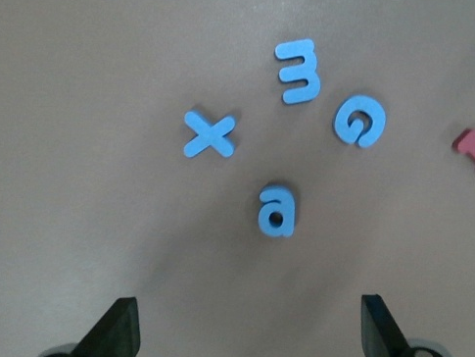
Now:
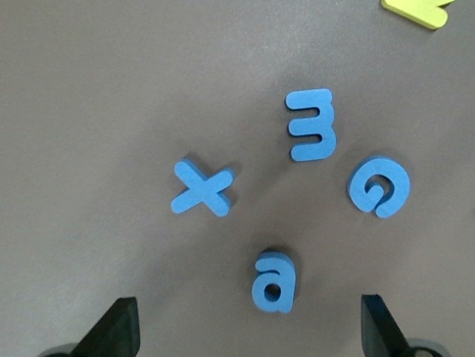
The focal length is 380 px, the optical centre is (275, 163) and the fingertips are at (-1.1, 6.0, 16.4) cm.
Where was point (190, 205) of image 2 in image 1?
[200, 149]
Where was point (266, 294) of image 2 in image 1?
[271, 222]
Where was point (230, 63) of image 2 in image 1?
[225, 23]
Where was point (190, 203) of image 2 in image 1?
[200, 147]
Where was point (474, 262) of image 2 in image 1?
[444, 181]
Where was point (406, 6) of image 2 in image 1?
out of view
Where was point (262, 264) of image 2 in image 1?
[266, 196]
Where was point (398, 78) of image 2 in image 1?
[369, 26]
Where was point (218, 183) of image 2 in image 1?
[223, 128]
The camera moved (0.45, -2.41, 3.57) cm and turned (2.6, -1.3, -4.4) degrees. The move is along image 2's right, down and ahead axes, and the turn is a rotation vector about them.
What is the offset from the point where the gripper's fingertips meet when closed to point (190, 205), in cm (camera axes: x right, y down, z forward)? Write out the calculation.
Same point in image 1: (200, 149)
Lens distortion: small
Corrected for the turn = (200, 149) rotated by (-2.6, 1.3, 4.4) degrees = (210, 161)
Parallax in y = 161 - 205 = -44 px
Pixels from centre = 161 - 163 = -2 px
Depth = (focal length × move down - pixels from centre × move ahead) / parallax = (380 × (-2.41) - (-2) × 3.57) / (-44) = (-915.8 - (-7.14)) / (-44) = -908.66 / (-44) = 20.7 cm
Right of the camera = (x - centre x) × depth / focal length = (190 - 275) × 20.7 / 380 = -4.6 cm
Down from the camera = (y - centre y) × depth / focal length = (205 - 163) × 20.7 / 380 = 2.3 cm
From the fingertips = (right, down, depth) - fingertips = (-4.6, 2.3, 20.7) - (-1.1, 6.0, 16.4) = (-3.5, -3.7, 4.3) cm
If I closed now, would that point be between the fingertips? no
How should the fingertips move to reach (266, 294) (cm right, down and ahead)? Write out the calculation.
Same point in image 1: (271, 222)
Lens distortion: small
Corrected for the turn = (271, 222) rotated by (-2.6, 1.3, 4.4) degrees = (274, 240)
Parallax in y = 240 - 294 = -54 px
Pixels from centre = 240 - 163 = 77 px
Depth = (focal length × move down - pixels from centre × move ahead) / parallax = (380 × (-2.41) - 77 × 3.57) / (-54) = (-915.8 - 274.89) / (-54) = -1190.69 / (-54) = 22.0 cm
Right of the camera = (x - centre x) × depth / focal length = (266 - 275) × 22.0 / 380 = -0.5 cm
Down from the camera = (y - centre y) × depth / focal length = (294 - 163) × 22.0 / 380 = 7.6 cm
From the fingertips = (right, down, depth) - fingertips = (-0.5, 7.6, 22.0) - (-1.1, 6.0, 16.4) = (0.6, 1.6, 5.6) cm
If I closed now, would that point be between the fingertips? no
